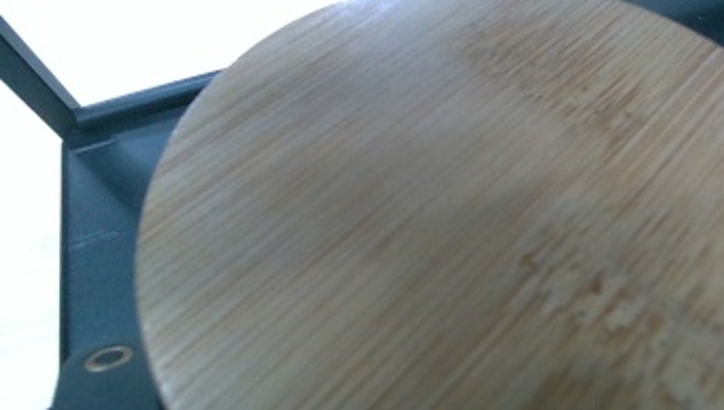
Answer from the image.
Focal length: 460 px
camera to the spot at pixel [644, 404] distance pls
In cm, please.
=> Approximately 3.1 centimeters.
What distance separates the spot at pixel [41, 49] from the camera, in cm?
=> About 22.0 centimeters from the camera.
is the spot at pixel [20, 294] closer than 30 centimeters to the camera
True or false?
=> true
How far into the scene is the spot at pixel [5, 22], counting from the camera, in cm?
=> It's roughly 14.5 centimeters from the lens.
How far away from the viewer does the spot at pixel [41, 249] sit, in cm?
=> Its depth is about 15.9 centimeters.
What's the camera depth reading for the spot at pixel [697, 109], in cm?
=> The depth is 4.7 centimeters.
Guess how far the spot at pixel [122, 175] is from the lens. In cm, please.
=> 16.0 centimeters or so.
